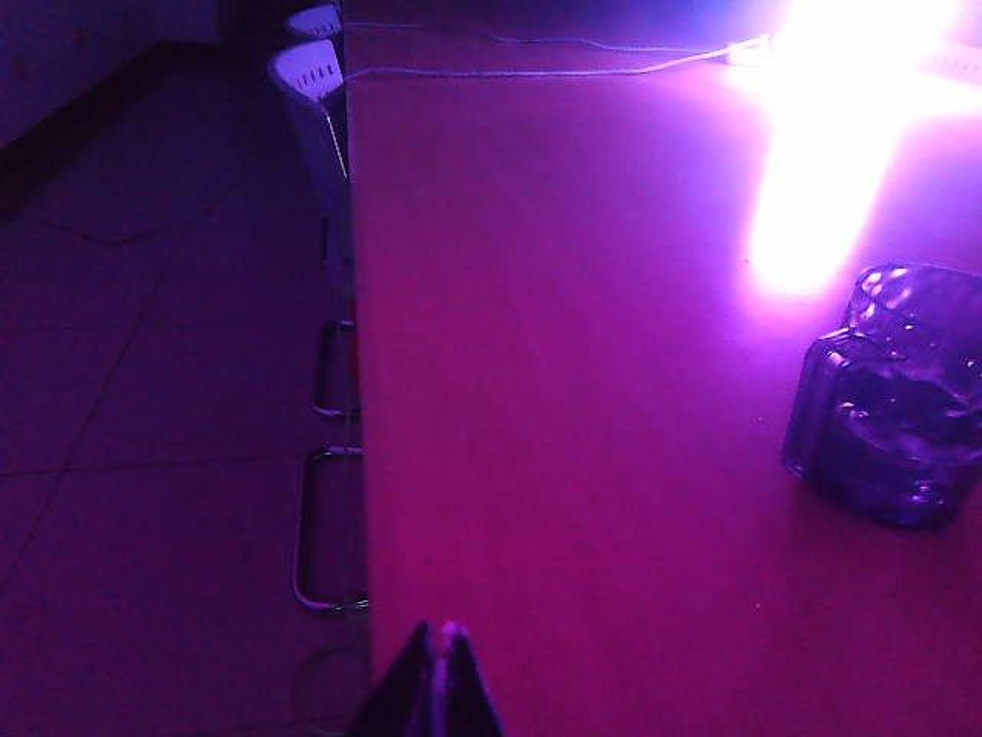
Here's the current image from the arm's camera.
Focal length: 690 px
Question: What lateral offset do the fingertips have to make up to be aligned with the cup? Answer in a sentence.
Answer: The off-center distance of the cup from the gripper centerline is 16.6 cm to the right.

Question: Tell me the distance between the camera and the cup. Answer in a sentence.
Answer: The camera is separated from the cup by 28.5 cm.

